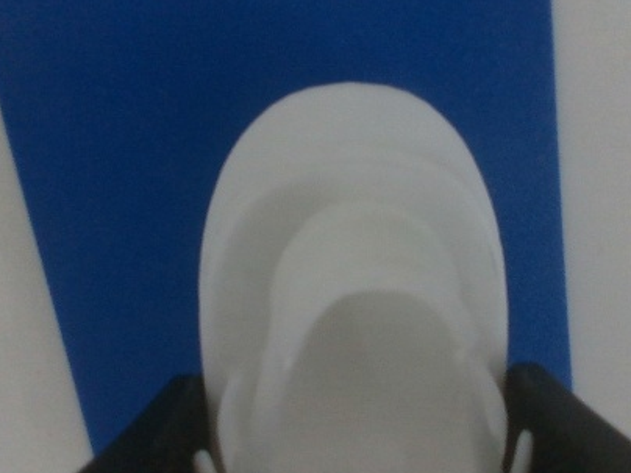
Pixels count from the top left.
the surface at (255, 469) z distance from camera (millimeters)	119
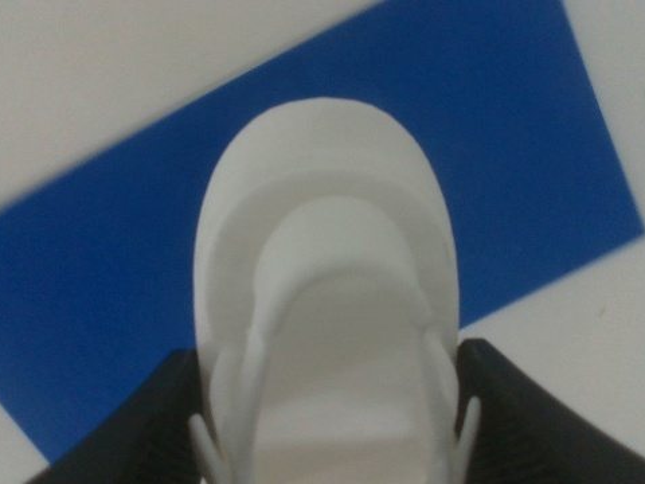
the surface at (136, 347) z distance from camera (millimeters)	191
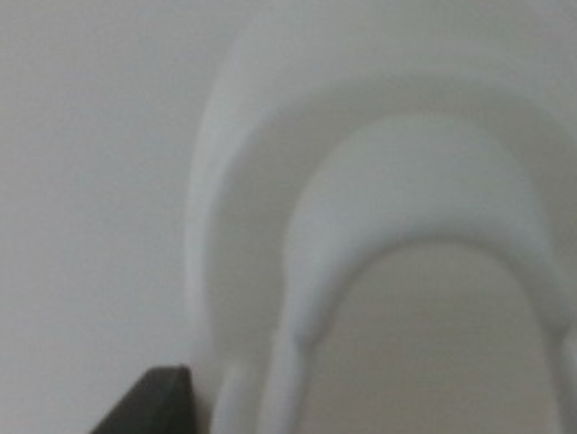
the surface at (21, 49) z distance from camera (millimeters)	193
